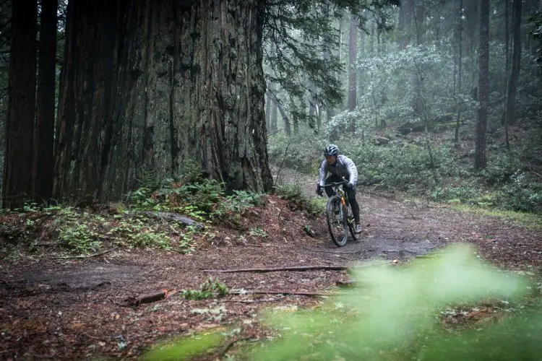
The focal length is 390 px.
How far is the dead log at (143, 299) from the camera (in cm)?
342.4
